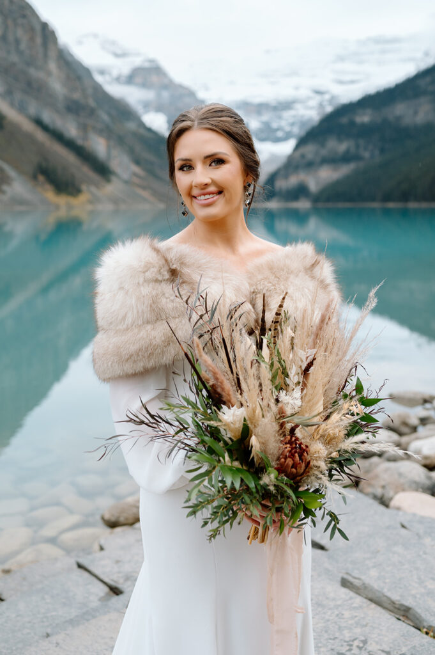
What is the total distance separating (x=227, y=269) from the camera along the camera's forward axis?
2.04 m

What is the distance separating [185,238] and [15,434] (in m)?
6.62

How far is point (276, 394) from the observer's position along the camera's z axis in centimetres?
145

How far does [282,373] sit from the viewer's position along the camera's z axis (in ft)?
4.92

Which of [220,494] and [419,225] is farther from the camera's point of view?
[419,225]

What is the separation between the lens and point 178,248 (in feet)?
6.50

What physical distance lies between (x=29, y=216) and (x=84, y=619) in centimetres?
5912

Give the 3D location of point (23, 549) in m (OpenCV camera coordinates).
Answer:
(-1.66, 1.89, 4.99)

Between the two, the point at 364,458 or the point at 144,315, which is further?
the point at 364,458

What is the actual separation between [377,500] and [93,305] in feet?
12.4

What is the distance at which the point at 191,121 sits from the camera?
79.5 inches

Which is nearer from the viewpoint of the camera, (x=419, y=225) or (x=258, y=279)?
(x=258, y=279)

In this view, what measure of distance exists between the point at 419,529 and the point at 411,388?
5.78m

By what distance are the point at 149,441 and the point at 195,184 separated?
0.89 metres

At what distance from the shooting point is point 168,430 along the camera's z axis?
66.2 inches

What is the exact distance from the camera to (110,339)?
1.88 m

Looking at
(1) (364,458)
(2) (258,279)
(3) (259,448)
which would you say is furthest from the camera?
(1) (364,458)

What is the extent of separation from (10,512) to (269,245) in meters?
4.58

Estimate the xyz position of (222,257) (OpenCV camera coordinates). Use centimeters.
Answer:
(2, -25, 212)

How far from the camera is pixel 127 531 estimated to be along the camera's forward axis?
4.35 metres

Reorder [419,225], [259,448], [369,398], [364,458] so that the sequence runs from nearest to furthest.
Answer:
[259,448], [369,398], [364,458], [419,225]

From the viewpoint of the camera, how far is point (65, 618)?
3.30 metres

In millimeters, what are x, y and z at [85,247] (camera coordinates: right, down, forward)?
(-6281, -3796, 27844)
